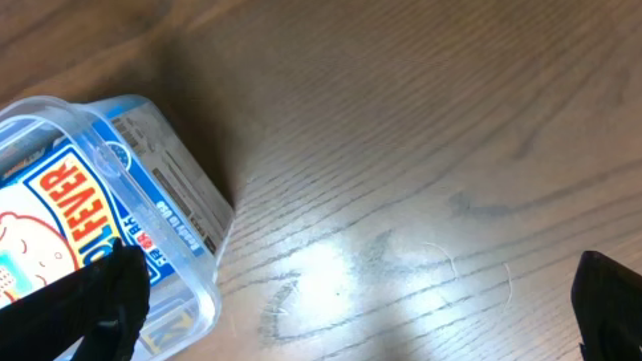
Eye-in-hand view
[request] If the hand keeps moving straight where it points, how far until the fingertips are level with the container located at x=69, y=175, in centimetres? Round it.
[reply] 12 cm
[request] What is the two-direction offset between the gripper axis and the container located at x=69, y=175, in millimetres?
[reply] Left by 155 mm; down by 47 mm
